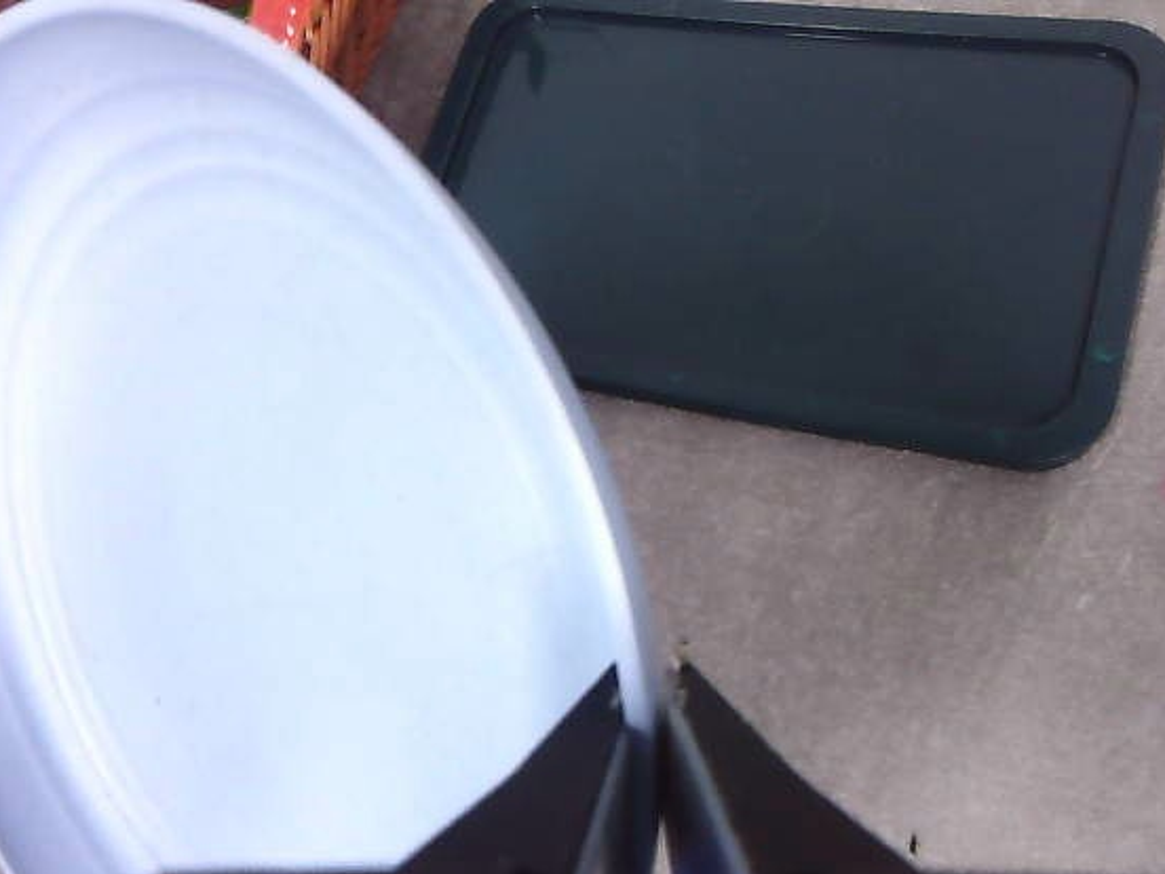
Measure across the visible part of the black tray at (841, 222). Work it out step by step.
Physical size ~ 26.9 cm
Edges: (433, 133), (1143, 258)
Apparent size = sqrt((1143 - 433)**2 + (258 - 133)**2) = 721 px
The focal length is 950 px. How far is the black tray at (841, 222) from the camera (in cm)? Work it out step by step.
Distance from the camera = focal length * physical size / apparent size = 950 * 26.9 / 721 = 35.4 cm
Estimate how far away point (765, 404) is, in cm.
32.5
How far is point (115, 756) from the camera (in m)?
0.206
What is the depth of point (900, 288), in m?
0.327
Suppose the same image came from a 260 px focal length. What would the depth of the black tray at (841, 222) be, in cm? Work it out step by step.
Distance from the camera = focal length * physical size / apparent size = 260 * 26.9 / 721 = 9.7 cm
